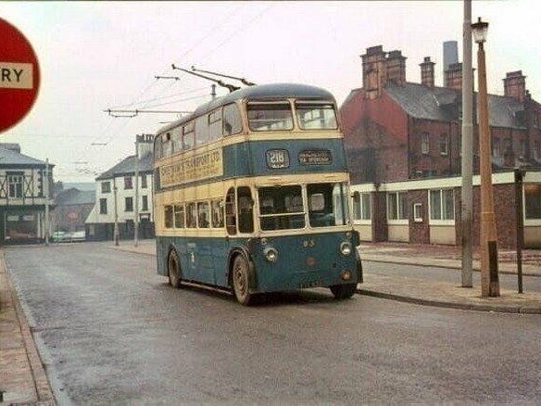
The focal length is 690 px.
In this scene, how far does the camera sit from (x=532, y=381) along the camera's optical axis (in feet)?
23.1

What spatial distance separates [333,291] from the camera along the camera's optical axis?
1500 cm

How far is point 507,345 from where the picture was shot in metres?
9.03

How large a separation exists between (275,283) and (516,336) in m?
5.05

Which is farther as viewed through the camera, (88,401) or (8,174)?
(8,174)

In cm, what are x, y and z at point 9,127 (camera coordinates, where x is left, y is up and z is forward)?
(157, 45, 410)

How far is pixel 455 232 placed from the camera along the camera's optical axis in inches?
1372

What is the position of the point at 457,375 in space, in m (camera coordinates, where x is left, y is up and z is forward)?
(-1.99, -1.84, 7.34)

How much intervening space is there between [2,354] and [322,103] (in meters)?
8.04

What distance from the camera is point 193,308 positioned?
1390 centimetres

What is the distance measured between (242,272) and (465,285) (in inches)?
207

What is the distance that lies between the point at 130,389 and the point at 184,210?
10.2 metres

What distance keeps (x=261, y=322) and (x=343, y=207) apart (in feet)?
11.4

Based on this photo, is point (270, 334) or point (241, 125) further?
point (241, 125)

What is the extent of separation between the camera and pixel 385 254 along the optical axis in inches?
1203

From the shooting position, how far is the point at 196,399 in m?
6.67

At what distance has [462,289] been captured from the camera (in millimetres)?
15176

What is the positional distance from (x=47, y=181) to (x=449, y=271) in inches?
2337

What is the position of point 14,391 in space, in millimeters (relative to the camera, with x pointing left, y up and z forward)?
(2625, -1932, 6992)

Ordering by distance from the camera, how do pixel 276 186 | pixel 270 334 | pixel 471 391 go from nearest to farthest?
pixel 471 391
pixel 270 334
pixel 276 186

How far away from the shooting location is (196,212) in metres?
16.3

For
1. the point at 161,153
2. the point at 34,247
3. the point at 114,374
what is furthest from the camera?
the point at 34,247

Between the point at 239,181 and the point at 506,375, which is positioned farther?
the point at 239,181
